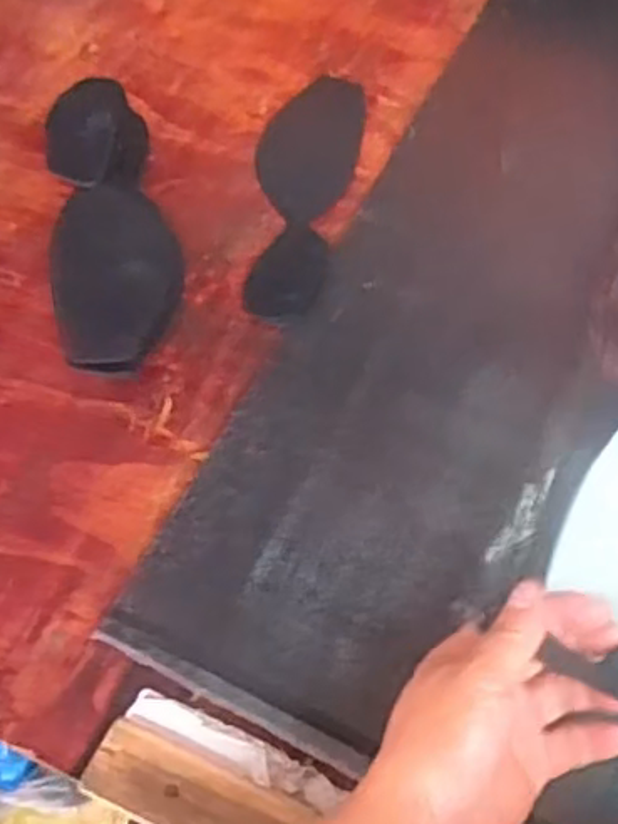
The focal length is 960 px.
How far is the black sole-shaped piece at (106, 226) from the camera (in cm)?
54.7
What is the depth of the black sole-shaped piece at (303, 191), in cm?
58.7
